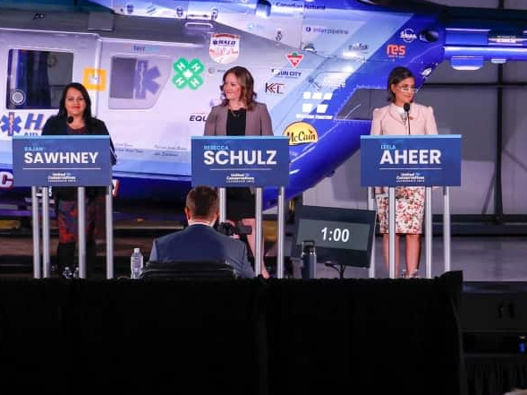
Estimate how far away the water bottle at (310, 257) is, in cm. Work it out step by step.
Endpoints: (309, 240), (309, 279)
Actual size: about 26.5 cm
Size in the image = 279 - 240 = 39 px
Focal length: about 1150 px
Distance = focal length * actual size / size in the image = 1150 * 26.5 / 39 = 781.4 cm
